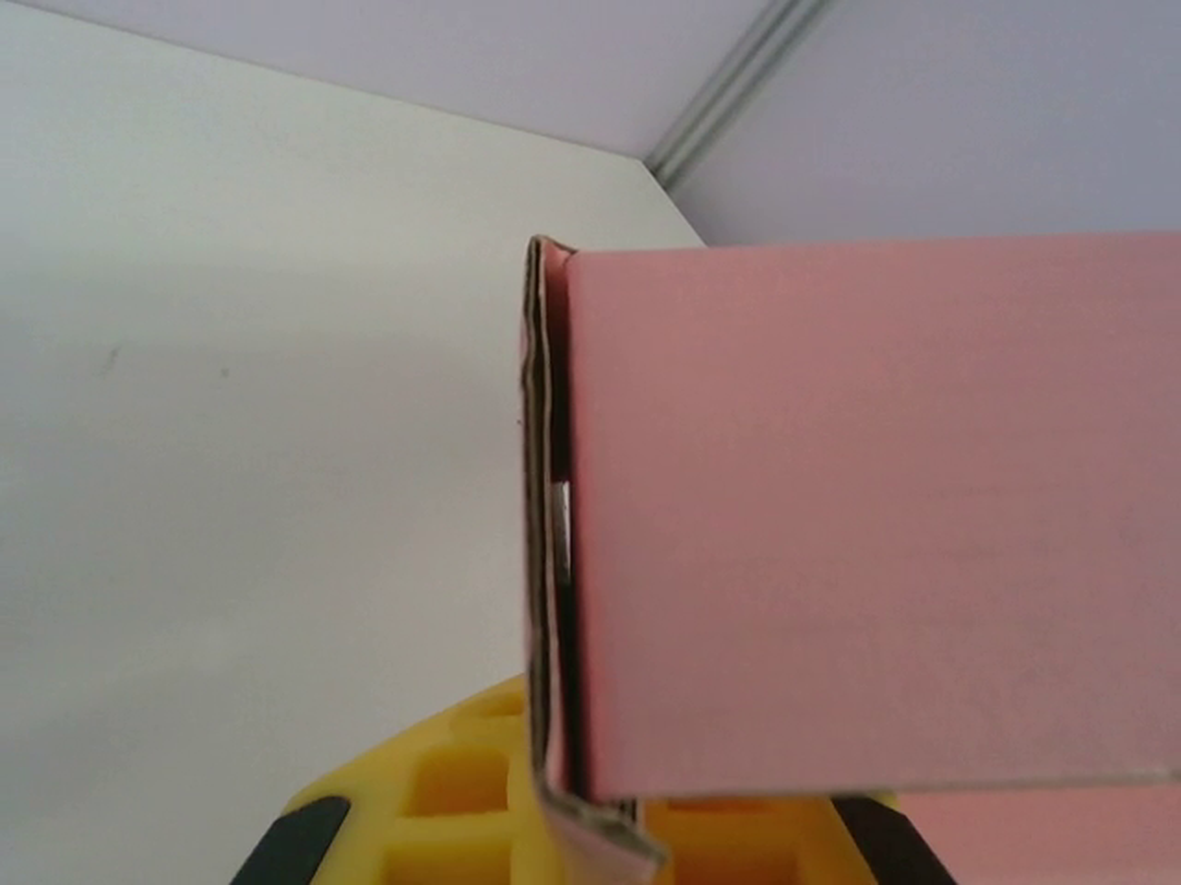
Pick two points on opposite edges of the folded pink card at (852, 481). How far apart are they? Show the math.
Real size ~ 4.6 cm
Endpoints: (850, 246), (855, 790)
Apparent size = sqrt((855 - 850)**2 + (790 - 246)**2) = 544 px
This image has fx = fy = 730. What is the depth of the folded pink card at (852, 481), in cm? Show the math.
Depth = focal length * real size / apparent size = 730 * 4.6 / 544 = 6.2 cm
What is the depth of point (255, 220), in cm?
36.8
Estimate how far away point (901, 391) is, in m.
0.062
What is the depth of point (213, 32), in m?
0.429
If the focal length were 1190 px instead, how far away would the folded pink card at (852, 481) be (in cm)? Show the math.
Depth = focal length * real size / apparent size = 1190 * 4.6 / 544 = 10.1 cm
